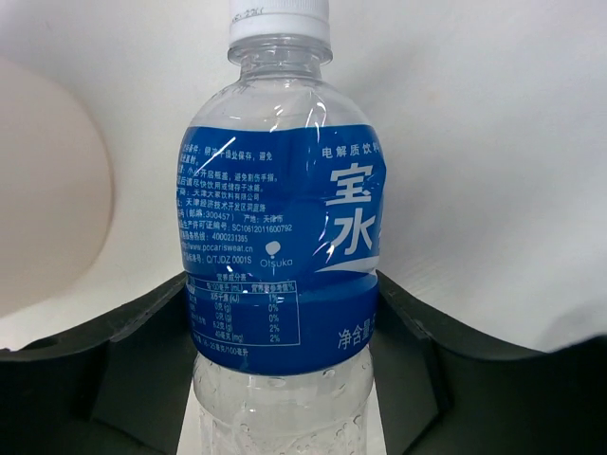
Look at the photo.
- pixel column 64, row 267 observed depth (centimeters): 24.9
- distance from camera to pixel column 515, row 235 (centimeters): 20.8
- pixel column 347, row 212 depth value (centimeters): 9.1
- deeper object, pixel column 567, row 202 vs pixel column 388, row 291: pixel column 567, row 202
- pixel column 205, row 90/pixel column 252, row 336 farther from lens: pixel column 205, row 90
- Euclidean distance pixel column 252, row 336 to pixel column 205, row 90 (centimeters): 18.4
